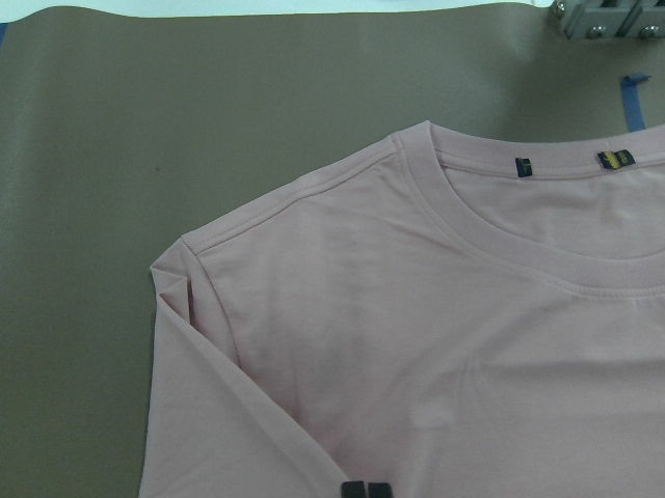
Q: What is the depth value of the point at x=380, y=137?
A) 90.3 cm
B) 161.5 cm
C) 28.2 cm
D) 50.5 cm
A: C)
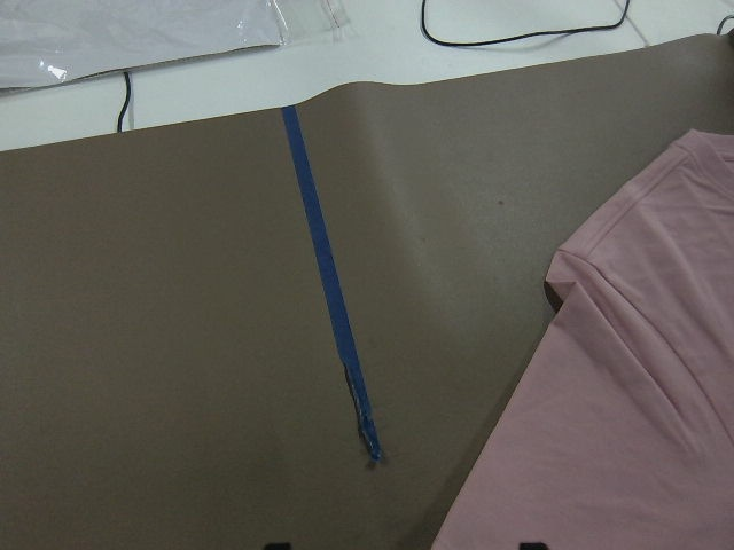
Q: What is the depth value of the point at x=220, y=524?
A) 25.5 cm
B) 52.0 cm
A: A)
